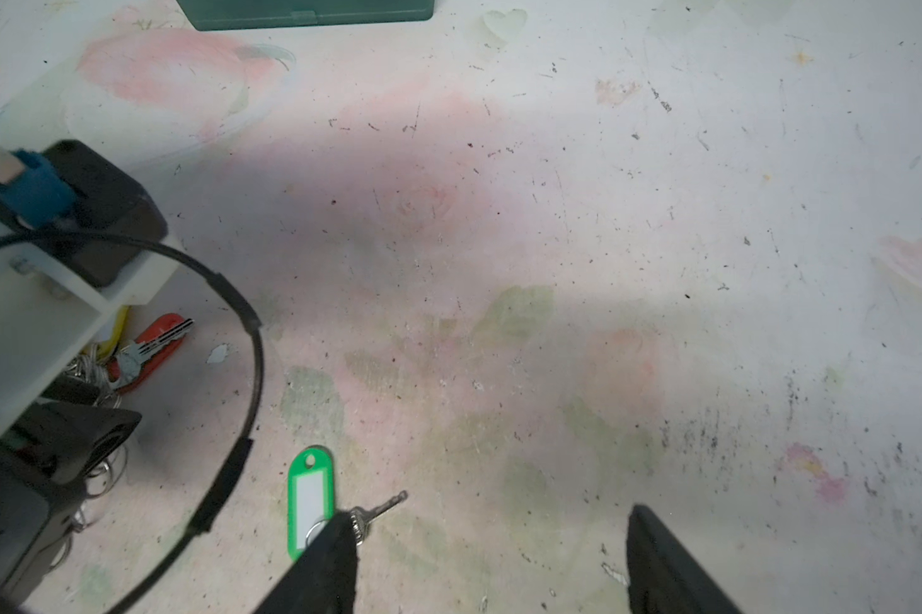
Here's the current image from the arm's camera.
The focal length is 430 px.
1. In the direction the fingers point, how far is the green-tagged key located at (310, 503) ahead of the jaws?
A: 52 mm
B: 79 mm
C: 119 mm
B
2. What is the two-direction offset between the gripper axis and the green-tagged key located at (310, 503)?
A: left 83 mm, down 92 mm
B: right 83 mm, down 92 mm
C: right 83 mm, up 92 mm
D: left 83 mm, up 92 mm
A
